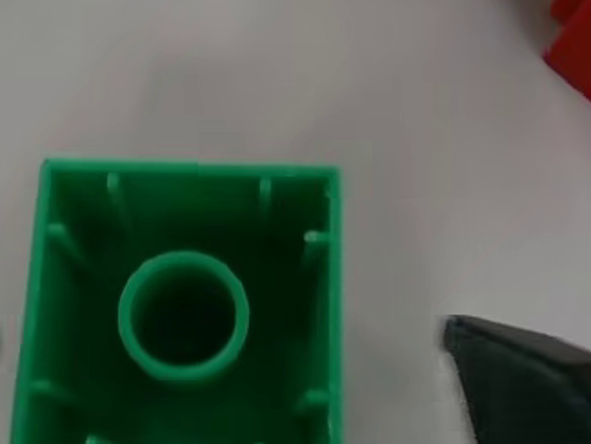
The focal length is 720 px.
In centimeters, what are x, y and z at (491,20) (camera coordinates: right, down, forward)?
(3.6, -3.7, 14.3)

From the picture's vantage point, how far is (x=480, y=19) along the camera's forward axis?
143 mm

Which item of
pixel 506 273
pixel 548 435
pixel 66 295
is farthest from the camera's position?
pixel 506 273

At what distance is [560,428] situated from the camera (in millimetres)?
78

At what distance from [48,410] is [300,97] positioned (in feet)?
0.242

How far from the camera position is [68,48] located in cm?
13.6

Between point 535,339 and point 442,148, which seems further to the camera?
point 442,148

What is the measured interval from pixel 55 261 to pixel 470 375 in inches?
2.28

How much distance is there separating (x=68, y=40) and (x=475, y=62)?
7.6 centimetres

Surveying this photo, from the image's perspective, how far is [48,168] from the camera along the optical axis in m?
0.094

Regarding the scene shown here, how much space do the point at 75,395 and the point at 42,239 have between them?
2.4 cm

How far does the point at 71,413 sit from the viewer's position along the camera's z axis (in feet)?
0.317

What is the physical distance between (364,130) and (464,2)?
1.30 inches

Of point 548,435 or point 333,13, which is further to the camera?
point 333,13

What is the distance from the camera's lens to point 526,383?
3.35 inches

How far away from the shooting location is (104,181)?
97 millimetres

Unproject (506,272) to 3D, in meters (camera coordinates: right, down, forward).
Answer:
(0.034, 0.009, 0.125)

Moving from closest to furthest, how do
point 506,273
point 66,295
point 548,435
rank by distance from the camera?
point 548,435, point 66,295, point 506,273

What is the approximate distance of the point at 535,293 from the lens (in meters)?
0.125

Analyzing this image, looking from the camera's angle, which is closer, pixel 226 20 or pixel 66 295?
pixel 66 295

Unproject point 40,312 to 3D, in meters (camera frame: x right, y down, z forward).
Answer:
(-0.033, 0.012, 0.089)

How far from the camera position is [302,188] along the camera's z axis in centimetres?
10.0

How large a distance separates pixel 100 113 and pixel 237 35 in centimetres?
3.0
